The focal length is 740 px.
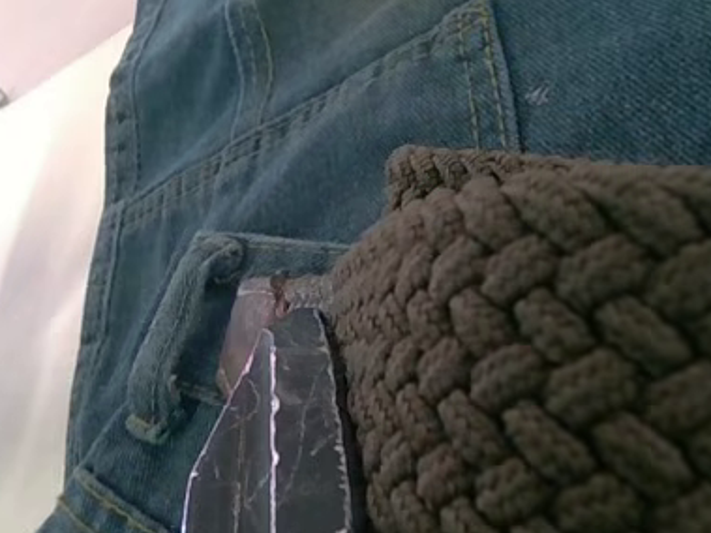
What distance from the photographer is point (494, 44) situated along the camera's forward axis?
16.7 cm

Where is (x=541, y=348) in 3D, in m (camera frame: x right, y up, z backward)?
(0.015, -0.007, -0.064)

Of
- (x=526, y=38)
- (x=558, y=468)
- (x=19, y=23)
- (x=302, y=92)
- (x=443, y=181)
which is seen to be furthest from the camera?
(x=19, y=23)

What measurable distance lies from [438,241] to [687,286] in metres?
0.022

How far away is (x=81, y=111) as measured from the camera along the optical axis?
0.339 meters

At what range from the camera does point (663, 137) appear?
0.432ft

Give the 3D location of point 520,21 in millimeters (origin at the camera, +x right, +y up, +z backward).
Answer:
(36, 54, -165)

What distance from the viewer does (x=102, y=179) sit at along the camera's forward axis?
0.298 m

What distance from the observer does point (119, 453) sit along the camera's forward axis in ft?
0.602

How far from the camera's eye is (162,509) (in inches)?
6.72

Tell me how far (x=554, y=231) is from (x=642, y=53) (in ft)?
0.297

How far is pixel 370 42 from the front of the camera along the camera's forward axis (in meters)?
0.198

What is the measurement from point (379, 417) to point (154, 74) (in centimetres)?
23.2

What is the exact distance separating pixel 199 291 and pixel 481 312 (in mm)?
132

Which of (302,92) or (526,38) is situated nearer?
(526,38)

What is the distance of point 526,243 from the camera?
0.218 ft

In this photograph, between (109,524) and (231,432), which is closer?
(231,432)

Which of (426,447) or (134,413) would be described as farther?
(134,413)

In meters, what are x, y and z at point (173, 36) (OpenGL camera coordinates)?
(-0.068, 0.086, -0.269)

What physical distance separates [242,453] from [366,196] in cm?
11.2

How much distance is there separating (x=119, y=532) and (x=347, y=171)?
0.103 metres

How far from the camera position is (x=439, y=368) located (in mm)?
66

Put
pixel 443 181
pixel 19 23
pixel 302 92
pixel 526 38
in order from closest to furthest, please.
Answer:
pixel 443 181, pixel 526 38, pixel 302 92, pixel 19 23
